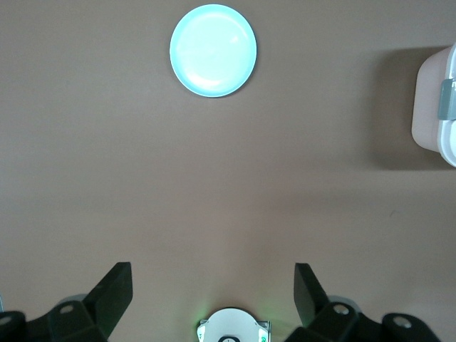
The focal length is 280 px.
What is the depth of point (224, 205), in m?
0.67
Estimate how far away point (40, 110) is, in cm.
65.4
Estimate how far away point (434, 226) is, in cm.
64.1
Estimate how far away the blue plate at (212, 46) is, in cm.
59.2
